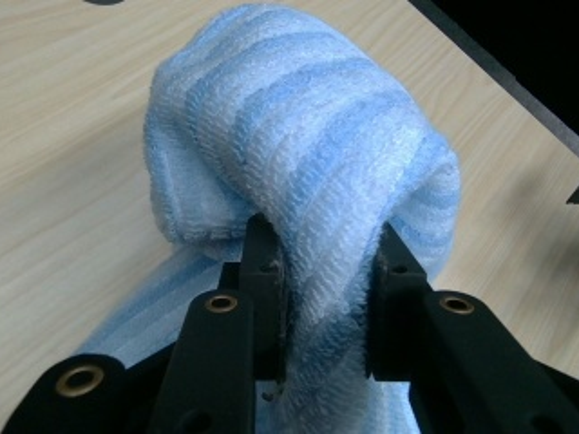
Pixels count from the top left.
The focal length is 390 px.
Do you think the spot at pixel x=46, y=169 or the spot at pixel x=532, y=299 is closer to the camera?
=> spot at pixel x=46, y=169
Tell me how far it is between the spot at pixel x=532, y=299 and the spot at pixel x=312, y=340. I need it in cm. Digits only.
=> 29.9
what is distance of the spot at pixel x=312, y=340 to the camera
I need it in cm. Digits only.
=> 8.2
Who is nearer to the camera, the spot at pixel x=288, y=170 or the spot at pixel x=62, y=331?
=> spot at pixel x=288, y=170
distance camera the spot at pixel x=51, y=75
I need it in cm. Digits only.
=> 26.5
